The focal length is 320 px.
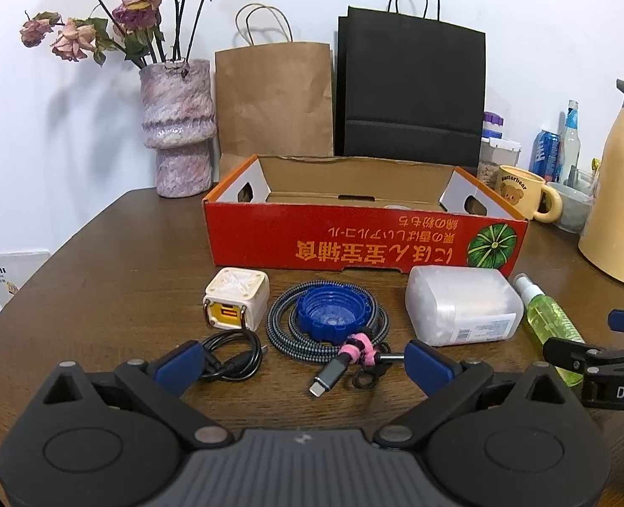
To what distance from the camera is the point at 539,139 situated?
0.581 m

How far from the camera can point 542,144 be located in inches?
22.43

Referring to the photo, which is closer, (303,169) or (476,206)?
(476,206)

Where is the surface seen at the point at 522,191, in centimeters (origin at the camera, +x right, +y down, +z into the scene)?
(36.8, -11.1, 45.2)

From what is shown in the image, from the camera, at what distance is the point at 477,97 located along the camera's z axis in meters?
0.450

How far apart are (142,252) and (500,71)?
77.0cm

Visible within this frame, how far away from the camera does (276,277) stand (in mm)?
301

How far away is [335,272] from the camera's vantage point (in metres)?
0.311

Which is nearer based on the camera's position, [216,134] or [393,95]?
[393,95]

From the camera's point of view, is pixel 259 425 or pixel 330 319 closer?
pixel 259 425

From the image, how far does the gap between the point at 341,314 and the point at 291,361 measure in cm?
5.1

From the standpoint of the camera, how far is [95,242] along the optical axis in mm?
371

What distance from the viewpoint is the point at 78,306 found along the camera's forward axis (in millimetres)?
249

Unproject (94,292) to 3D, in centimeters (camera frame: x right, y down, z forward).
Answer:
(-22.6, 3.9, 26.9)

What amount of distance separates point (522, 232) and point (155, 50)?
624 mm

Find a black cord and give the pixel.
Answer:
[233, 356]

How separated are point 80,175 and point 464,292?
78.4 centimetres

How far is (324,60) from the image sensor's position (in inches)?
18.65

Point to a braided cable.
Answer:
(308,350)
